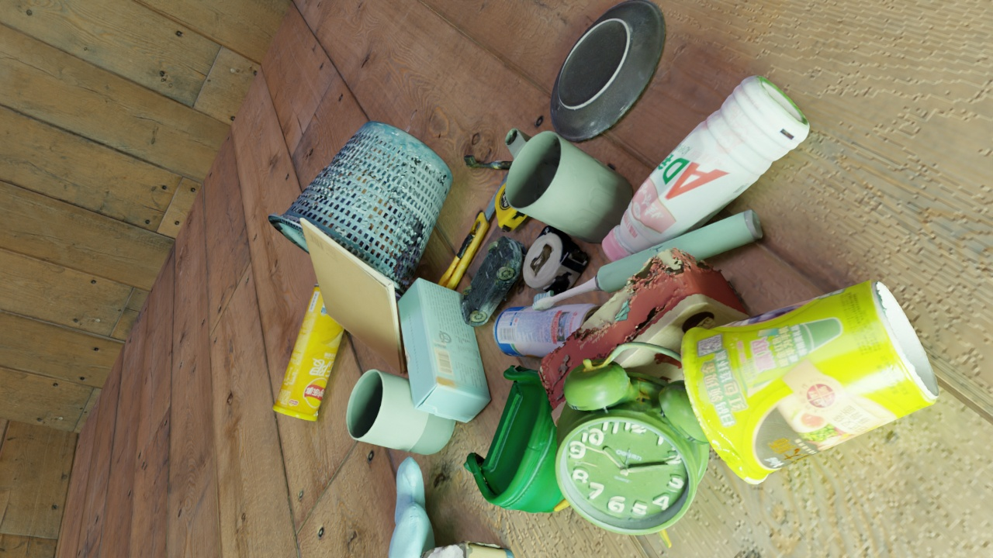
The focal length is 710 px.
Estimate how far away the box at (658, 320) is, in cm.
58.9
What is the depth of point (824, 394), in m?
0.40
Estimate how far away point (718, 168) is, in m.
0.58
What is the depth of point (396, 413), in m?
0.80
